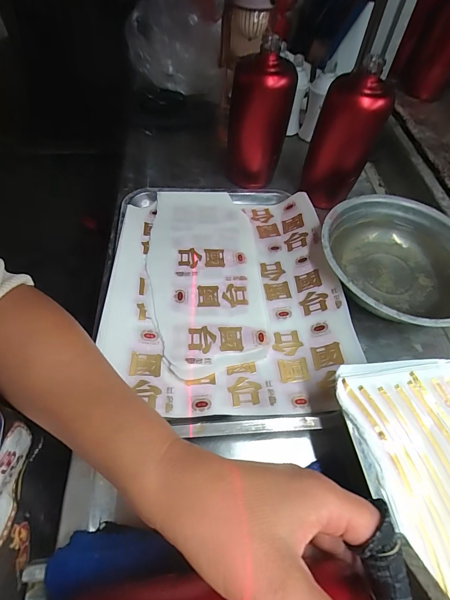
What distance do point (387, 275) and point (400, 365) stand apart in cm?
16.8

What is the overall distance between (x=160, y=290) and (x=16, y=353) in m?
0.184

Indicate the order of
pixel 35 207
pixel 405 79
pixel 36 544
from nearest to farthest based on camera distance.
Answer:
pixel 36 544
pixel 35 207
pixel 405 79

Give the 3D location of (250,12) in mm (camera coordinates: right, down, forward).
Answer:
(34, -386, 431)

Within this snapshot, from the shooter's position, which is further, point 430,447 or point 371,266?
point 371,266

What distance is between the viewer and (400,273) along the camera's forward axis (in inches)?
16.72

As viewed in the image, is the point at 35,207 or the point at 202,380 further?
the point at 35,207

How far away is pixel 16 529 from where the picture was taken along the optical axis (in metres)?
0.237

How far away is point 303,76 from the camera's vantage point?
0.546 metres

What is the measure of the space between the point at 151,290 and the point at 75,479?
20.2 centimetres

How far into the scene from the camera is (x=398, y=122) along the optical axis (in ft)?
1.948

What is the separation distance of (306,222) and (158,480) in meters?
0.376

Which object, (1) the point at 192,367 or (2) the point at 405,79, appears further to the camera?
(2) the point at 405,79

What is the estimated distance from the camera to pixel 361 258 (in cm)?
43.7

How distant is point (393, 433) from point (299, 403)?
86 millimetres

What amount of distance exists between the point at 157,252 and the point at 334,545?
0.348 meters

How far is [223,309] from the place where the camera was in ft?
1.246

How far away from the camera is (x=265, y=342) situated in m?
0.355

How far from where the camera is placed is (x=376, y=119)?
15.69 inches

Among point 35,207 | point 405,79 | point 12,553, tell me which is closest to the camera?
point 12,553

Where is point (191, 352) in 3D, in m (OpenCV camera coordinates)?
(-0.036, 0.056, 0.345)

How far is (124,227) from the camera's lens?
42.7 centimetres

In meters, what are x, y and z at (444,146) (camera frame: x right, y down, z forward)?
(0.400, -0.279, 0.585)
